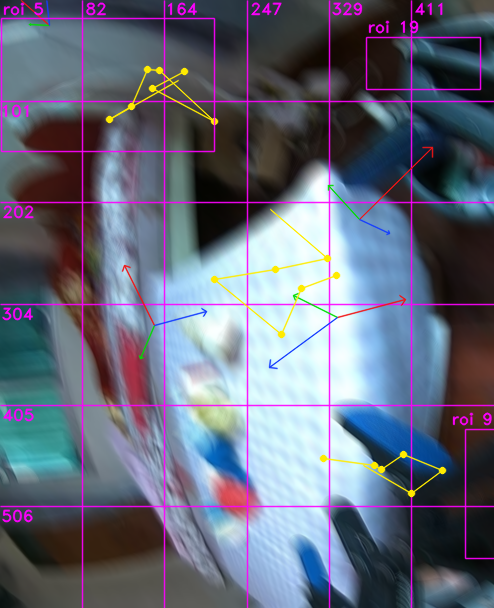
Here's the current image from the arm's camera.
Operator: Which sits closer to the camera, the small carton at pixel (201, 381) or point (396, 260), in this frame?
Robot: The closer one is point (396, 260).
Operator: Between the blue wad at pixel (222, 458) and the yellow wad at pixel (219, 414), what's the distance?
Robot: Just about 10.4 centimetres.
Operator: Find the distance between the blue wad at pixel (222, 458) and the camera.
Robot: Somewhere near 35.1 centimetres.
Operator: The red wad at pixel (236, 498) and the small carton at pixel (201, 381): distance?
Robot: Close to 20.8 centimetres.
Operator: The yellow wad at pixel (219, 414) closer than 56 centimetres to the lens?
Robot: yes
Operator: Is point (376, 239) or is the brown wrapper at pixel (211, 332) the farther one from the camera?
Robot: Farther: the brown wrapper at pixel (211, 332)
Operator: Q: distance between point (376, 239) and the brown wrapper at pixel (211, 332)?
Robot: Estimated: 21.0 centimetres.
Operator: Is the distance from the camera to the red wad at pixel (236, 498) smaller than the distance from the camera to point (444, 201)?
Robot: no
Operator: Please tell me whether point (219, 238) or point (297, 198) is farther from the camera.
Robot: Point (219, 238), I'd say.
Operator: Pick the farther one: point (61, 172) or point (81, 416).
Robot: Point (81, 416).
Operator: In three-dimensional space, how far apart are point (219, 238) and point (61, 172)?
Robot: roughly 89.7 centimetres
